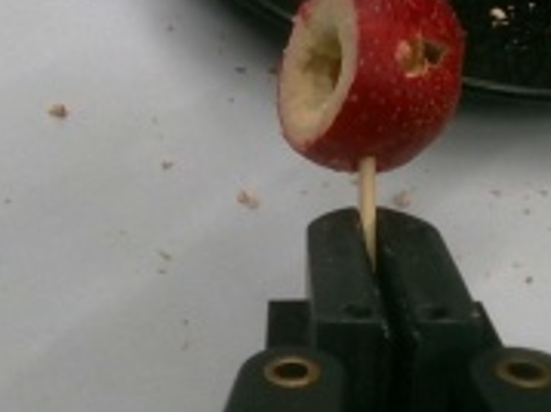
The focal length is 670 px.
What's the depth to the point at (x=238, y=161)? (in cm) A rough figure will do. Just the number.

17

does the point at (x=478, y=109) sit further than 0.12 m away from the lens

yep

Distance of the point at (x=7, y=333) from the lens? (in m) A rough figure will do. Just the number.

0.13

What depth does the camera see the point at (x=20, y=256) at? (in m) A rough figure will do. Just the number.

0.15

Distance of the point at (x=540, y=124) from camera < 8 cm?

nope

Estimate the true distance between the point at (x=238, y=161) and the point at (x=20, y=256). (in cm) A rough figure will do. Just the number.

6

